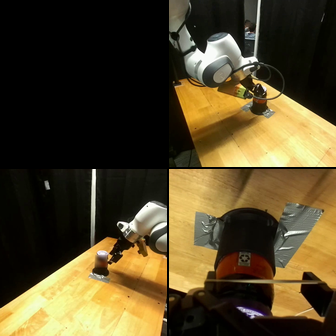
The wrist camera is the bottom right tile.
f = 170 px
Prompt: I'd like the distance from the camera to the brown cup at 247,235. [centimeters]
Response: 21.4 centimeters.

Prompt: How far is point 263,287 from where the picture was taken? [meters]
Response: 0.181 meters.

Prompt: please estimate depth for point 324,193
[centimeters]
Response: 22.1 centimeters.

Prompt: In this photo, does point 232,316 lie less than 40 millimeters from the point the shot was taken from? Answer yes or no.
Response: No.

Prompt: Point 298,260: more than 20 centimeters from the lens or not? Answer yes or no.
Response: Yes.

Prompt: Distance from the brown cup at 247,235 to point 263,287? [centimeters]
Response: 6.7 centimeters.

